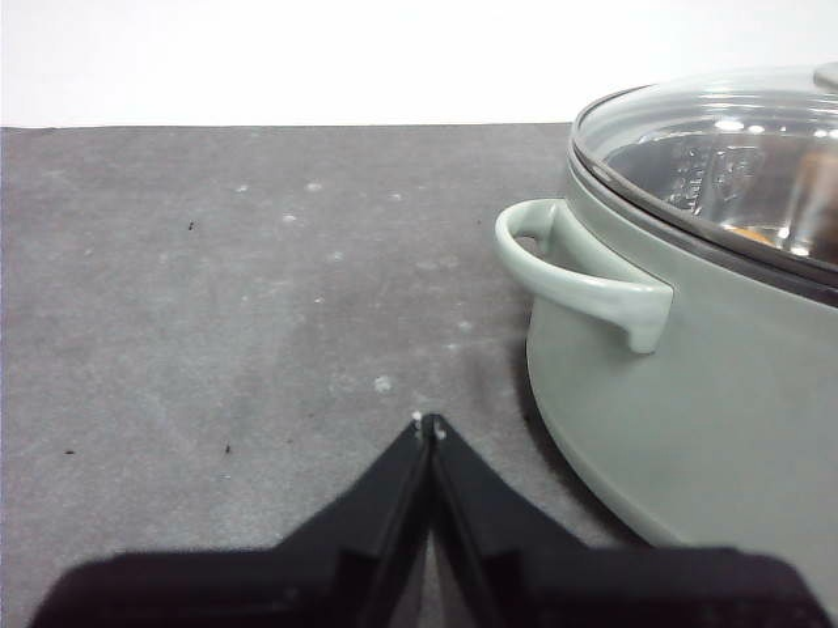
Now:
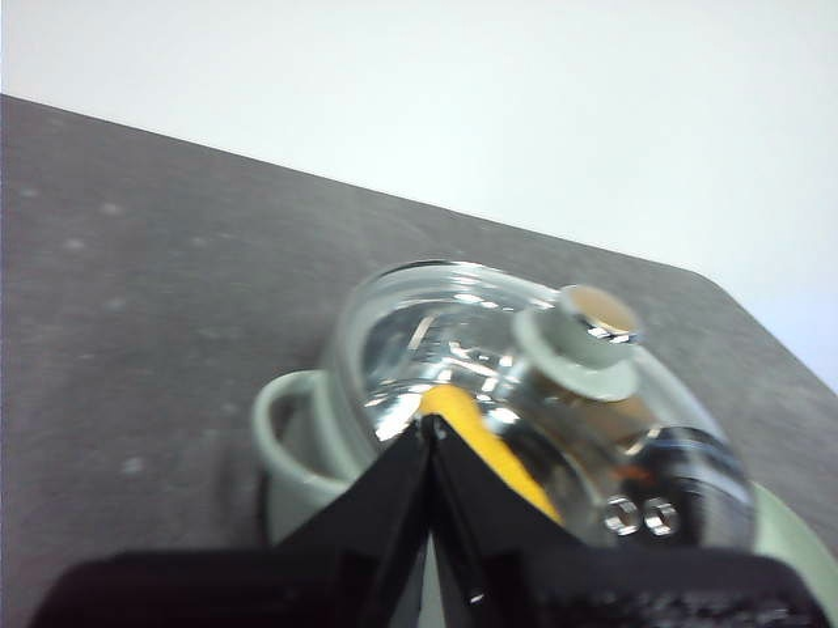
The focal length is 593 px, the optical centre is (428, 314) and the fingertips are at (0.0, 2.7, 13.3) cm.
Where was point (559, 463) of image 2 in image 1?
out of view
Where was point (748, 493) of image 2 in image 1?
out of view
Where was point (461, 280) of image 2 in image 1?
[715, 106]
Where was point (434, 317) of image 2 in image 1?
[688, 156]
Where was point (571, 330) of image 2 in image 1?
out of view
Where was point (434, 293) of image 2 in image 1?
[687, 124]
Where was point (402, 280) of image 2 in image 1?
[629, 115]
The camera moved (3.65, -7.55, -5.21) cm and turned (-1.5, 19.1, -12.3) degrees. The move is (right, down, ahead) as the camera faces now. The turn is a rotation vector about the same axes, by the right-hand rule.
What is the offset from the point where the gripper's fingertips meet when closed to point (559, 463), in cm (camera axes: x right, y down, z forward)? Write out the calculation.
In image 1: out of view, so can't triangulate
Estimated depth ≈ 37.1 cm
Right of the camera = (x - centre x) * depth / focal length = (559 - 428) * 37.1 / 593 = 8.2 cm
Down from the camera = (y - centre y) * depth / focal length = (463 - 314) * 37.1 / 593 = 9.3 cm
From the fingertips = (right, down, depth) - fingertips = (8.2, 9.3, 37.1) - (0.0, 2.7, 13.3) = (8.2, 6.6, 23.8) cm
Between the fingers? no
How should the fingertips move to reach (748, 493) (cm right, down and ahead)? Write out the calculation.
In image 1: out of view, so can't triangulate
Estimated depth ≈ 31.8 cm
Right of the camera ≈ 17.0 cm
Down from the camera ≈ 9.5 cm
From the fingertips = (right, down, depth) - fingertips = (17.0, 9.5, 31.8) - (0.0, 2.7, 13.3) = (17.0, 6.8, 18.5) cm
Between the fingers? no
